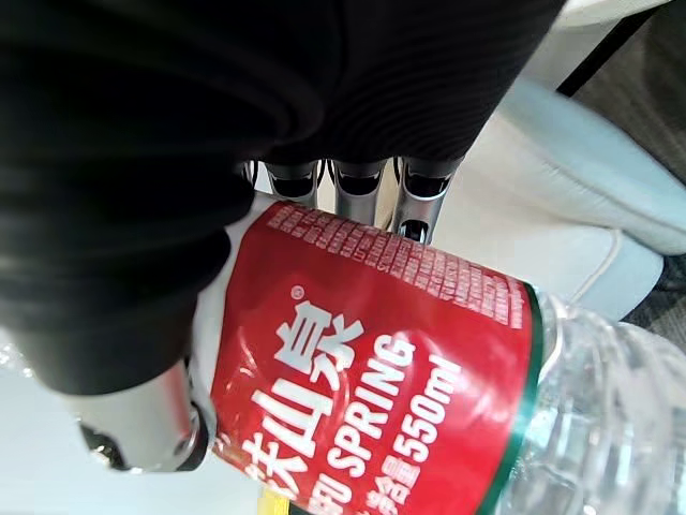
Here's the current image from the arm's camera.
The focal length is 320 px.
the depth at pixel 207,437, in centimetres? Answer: 8.2
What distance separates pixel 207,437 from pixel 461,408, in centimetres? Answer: 6.2
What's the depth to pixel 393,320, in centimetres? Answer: 7.6
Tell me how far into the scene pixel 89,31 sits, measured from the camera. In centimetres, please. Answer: 3.4
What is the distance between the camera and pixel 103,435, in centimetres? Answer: 6.7
